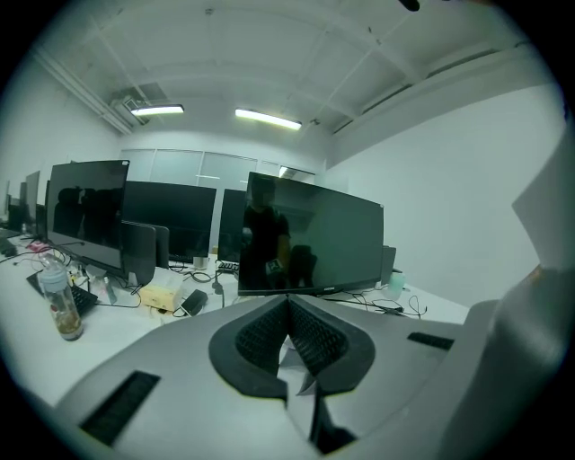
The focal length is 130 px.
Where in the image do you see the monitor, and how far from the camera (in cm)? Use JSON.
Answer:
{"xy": [310, 235], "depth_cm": 44.5}

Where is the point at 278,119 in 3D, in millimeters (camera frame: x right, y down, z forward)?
(-171, -1962, 2060)

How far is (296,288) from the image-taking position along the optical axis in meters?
0.416

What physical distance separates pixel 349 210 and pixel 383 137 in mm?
2348

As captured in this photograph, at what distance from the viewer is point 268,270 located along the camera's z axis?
1.288 ft

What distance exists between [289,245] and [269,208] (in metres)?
0.129

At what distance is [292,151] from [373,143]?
5.886 ft

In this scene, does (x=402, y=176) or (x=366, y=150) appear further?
(x=366, y=150)

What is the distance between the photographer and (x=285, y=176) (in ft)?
10.736

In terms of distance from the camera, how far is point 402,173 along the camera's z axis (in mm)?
1441

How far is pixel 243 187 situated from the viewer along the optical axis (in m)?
2.875

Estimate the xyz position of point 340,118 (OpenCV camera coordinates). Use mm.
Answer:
(1280, -2667, 2614)

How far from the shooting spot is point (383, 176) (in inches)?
68.98

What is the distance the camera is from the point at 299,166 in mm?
3119

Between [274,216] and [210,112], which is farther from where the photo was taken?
[210,112]

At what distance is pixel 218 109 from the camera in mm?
2330

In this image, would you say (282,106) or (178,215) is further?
(282,106)

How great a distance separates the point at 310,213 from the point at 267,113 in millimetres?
2528
